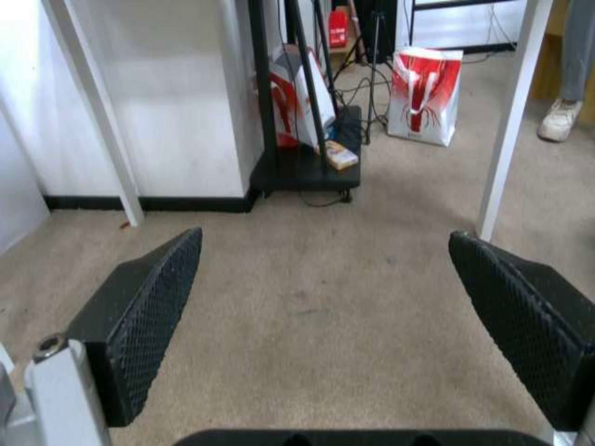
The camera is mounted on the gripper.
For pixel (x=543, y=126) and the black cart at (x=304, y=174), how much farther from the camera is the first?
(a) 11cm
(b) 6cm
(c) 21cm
c
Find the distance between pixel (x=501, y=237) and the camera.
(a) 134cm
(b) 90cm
b
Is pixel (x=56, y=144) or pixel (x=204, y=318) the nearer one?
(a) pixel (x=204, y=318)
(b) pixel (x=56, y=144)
a
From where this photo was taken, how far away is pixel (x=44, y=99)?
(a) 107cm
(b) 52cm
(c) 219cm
a
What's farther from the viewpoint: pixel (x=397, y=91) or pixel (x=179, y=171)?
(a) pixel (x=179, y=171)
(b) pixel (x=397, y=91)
b
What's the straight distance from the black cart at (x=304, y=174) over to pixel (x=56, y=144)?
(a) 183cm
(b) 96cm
b
